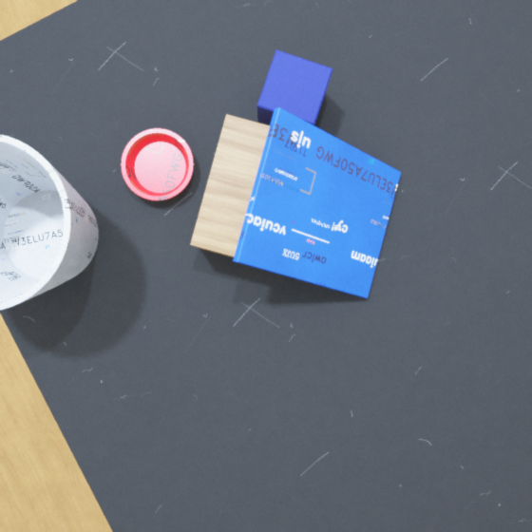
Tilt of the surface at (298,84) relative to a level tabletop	0°
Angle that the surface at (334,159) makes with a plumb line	57°
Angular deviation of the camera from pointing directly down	1°
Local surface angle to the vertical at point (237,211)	90°
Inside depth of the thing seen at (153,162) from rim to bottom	0.010m
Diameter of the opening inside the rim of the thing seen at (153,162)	0.050m
